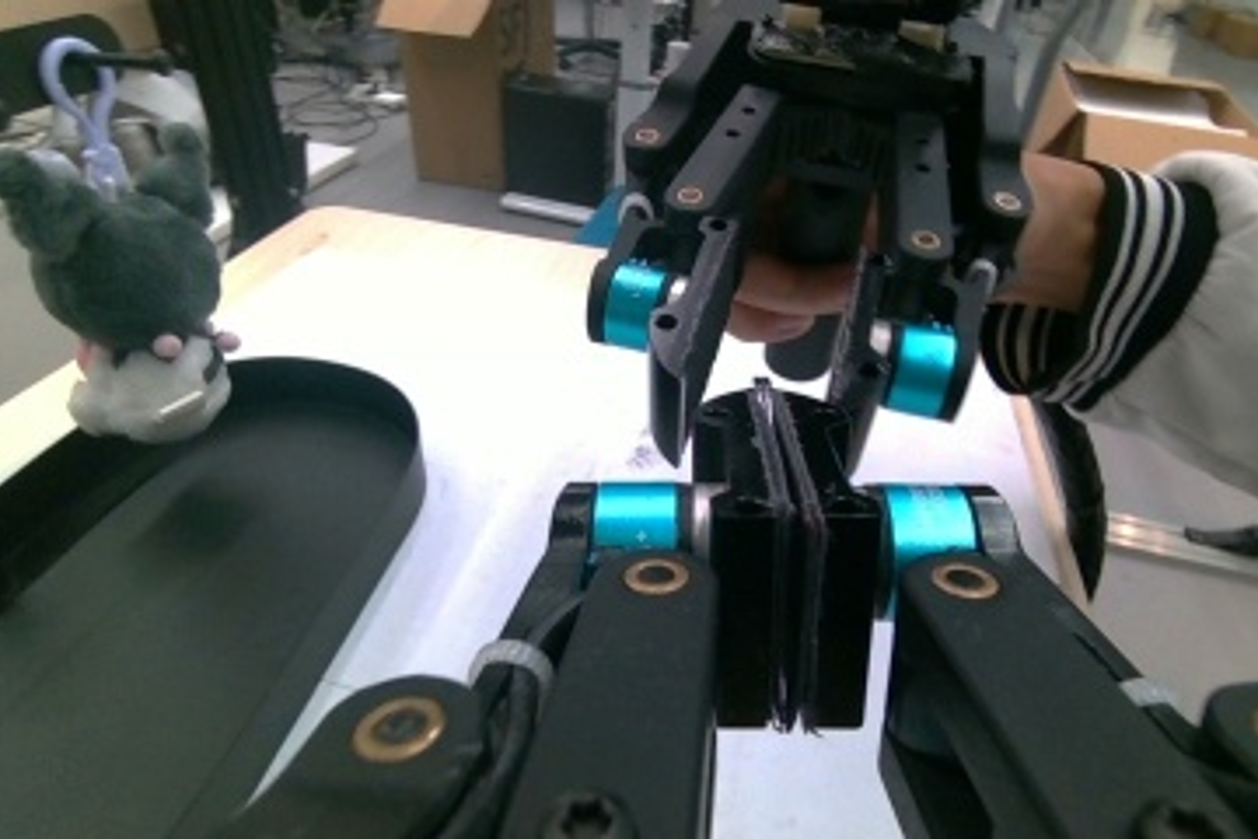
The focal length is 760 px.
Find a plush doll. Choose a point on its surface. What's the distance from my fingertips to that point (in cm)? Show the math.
Where the fingertips would meet: at (753, 469), depth ≈ 11.4 cm
Plush doll: at (124, 260), depth ≈ 29.2 cm
Ahead = object depth - fingertip depth = 29.2 - 11.4 = 17.8 cm
Right of the fingertips ≈ -22.9 cm
Down from the fingertips ≈ -6.9 cm
Total distance = √(ahead² + right² + down²) = √(17.8² + (-22.9)² + (-6.9)²) = 29.8 cm
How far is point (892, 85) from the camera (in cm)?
18.1
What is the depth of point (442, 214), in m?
2.108
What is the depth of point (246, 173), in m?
1.552
